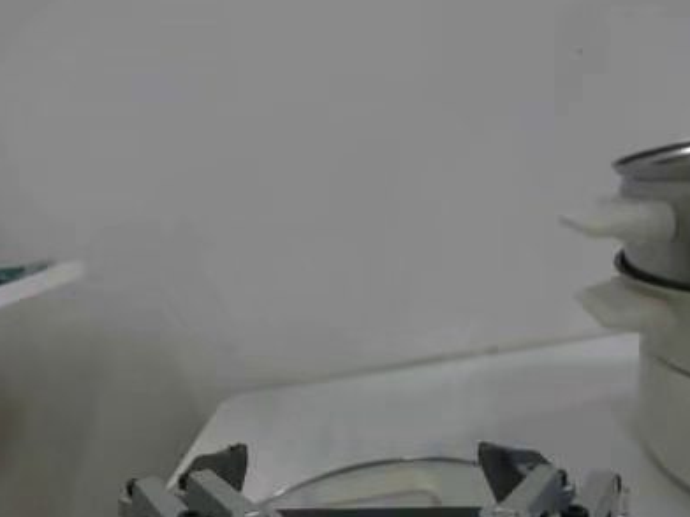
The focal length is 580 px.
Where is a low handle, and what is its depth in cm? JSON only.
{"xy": [636, 222], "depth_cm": 34.3}
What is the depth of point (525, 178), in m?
0.667
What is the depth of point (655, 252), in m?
0.355
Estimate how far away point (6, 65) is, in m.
0.703
